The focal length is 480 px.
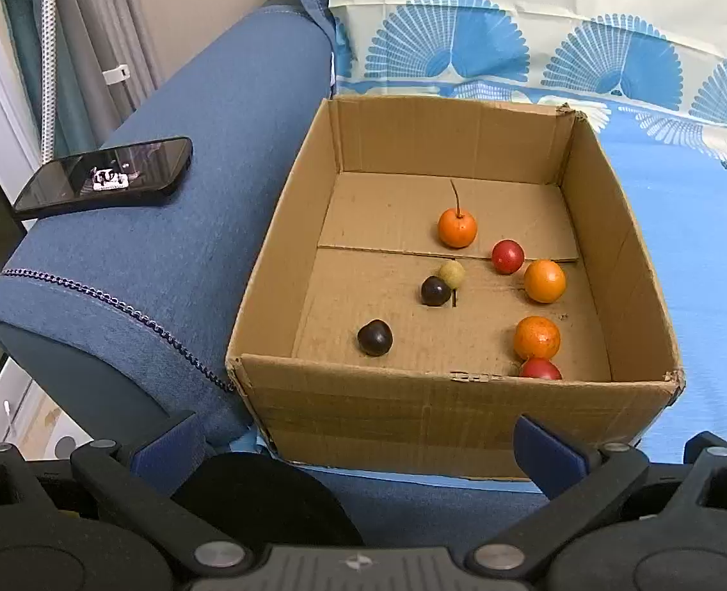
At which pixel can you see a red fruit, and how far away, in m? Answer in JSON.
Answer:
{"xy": [507, 255], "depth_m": 0.423}

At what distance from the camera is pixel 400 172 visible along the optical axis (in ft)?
1.79

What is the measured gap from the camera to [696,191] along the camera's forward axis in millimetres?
542

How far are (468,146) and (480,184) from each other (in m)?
0.05

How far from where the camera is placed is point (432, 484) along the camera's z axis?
0.34 meters

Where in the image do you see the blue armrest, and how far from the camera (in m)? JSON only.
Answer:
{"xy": [171, 257], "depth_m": 0.319}

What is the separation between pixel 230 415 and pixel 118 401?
0.09 m

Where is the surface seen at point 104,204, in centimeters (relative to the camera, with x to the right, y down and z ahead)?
(-19.9, -7.1, 32.4)

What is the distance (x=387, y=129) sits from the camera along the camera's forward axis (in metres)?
0.51

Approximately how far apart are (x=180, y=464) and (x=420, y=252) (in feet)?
1.21

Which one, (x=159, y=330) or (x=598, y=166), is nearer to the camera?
(x=159, y=330)

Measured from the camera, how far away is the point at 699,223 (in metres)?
0.50

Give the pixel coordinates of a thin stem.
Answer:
[457, 210]

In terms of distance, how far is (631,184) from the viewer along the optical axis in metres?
0.56

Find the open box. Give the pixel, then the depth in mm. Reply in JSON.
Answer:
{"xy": [443, 404], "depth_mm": 270}

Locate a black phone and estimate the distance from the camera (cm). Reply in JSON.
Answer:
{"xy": [105, 177], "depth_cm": 33.6}

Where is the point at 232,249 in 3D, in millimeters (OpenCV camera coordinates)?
(-105, -37, 373)

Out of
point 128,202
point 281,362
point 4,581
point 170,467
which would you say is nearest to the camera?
point 4,581

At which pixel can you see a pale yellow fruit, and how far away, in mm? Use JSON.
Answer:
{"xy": [451, 275], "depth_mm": 418}

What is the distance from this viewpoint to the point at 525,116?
1.523 ft

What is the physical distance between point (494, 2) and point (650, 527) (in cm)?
77.8

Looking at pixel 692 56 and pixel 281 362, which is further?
pixel 692 56

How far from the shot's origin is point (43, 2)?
1.677 feet
